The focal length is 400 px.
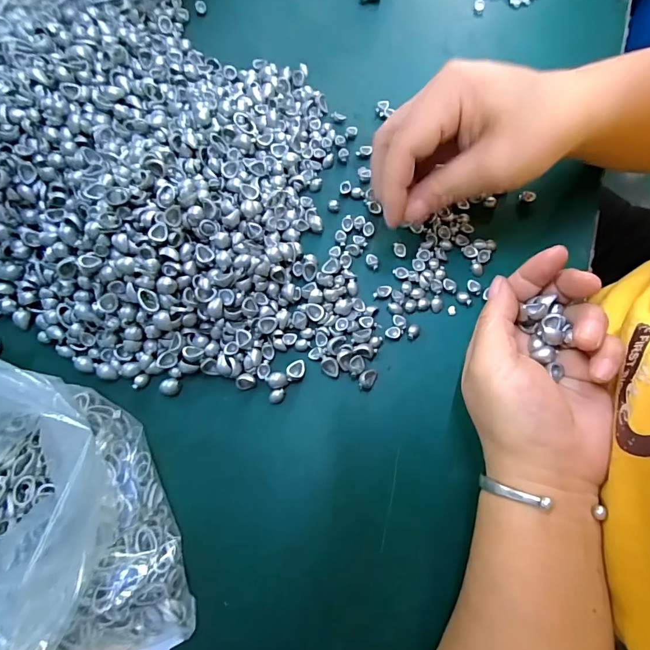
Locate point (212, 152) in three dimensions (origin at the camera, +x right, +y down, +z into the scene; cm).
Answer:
(-7.3, -11.4, 28.7)

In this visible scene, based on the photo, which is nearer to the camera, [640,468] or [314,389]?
[640,468]

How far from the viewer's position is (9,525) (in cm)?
20.3

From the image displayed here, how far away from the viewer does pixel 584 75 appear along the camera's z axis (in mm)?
203

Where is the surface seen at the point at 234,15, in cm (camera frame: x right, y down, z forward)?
(-7.0, -24.8, 35.2)

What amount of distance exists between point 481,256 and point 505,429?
0.128 metres

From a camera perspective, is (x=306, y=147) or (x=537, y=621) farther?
(x=306, y=147)

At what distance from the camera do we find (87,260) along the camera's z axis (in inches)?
9.88

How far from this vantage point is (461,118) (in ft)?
0.665

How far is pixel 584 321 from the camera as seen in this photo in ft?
0.615

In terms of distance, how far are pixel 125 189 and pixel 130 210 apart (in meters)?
0.013

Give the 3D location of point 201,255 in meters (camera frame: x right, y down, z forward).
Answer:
(-0.074, -0.041, 0.259)

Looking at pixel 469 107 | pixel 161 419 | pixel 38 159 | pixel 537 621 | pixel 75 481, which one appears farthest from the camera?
pixel 38 159

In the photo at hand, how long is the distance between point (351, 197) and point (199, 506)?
21.9 cm

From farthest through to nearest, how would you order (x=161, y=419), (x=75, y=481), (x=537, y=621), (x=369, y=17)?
(x=369, y=17) → (x=161, y=419) → (x=75, y=481) → (x=537, y=621)

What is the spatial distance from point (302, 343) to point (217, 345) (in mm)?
52

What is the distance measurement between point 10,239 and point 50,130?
7.3 centimetres

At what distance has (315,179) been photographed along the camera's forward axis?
11.48 inches

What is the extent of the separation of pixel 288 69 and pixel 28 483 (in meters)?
0.320

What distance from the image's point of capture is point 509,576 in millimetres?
159

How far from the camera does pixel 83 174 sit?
26.7 centimetres

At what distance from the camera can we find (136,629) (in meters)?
0.201

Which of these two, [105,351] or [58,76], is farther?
[58,76]
